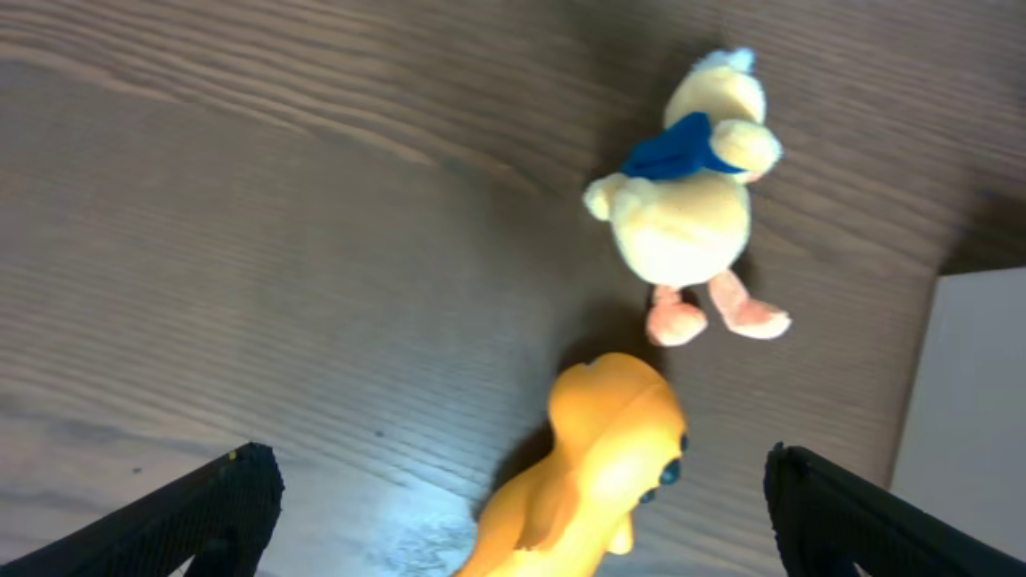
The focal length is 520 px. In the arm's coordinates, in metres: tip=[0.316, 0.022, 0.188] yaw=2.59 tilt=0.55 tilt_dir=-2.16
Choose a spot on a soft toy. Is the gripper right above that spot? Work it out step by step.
Soft toy: at (670, 202)
Spot straight below the gripper: (506, 381)
Error right in the picture ≈ 0.073 m
Error up in the picture ≈ 0.087 m
Picture right, in the arm's axes = (cos(yaw), sin(yaw)) = (cos(2.59), sin(2.59)) = (-0.852, 0.524)
Picture up, in the arm's axes = (-sin(yaw), cos(yaw)) = (-0.524, -0.852)
Move = error right * picture right + error up * picture up = 0.073 * (-0.852, 0.524) + 0.087 * (-0.524, -0.852) = (-0.108, -0.036) m
New position = tip + move = (0.316, 0.022) + (-0.108, -0.036) = (0.208, -0.014) m
Length of the move = sqrt((-0.108)^2 + (-0.036)^2) = 0.114 m
Lined up (within 0.02 m)? 0.114 >= 0.02, so no
